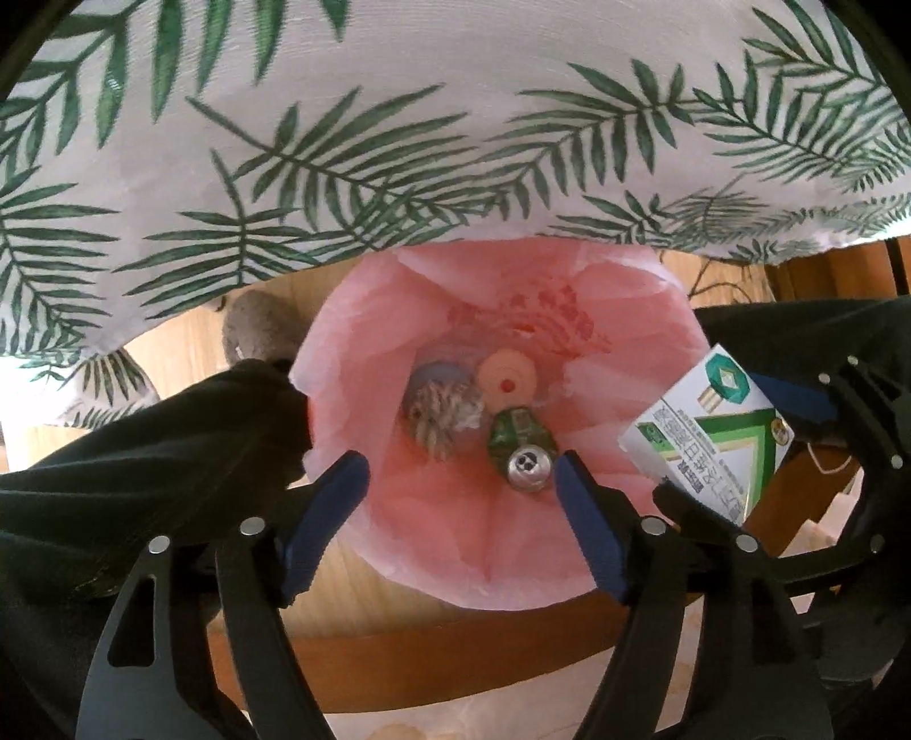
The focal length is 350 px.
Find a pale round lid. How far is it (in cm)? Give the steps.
Pixel: (506, 373)
Endpoints: (478, 387), (536, 371)
Apparent size = √((536 − 478)² + (387 − 371)²) = 60 px
Physical size ≈ 7.7 cm
Depth = focal length × physical size / apparent size = 350 × 7.7 / 60 = 44.9 cm
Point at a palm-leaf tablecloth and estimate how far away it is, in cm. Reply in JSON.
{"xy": [398, 114], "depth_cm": 7.6}
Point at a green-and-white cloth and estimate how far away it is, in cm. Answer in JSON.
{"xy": [441, 415], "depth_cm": 43.5}
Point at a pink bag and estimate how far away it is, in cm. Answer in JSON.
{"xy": [364, 410], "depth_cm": 24.5}
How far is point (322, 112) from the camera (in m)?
0.067
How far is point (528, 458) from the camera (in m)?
0.378
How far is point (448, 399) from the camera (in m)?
0.435
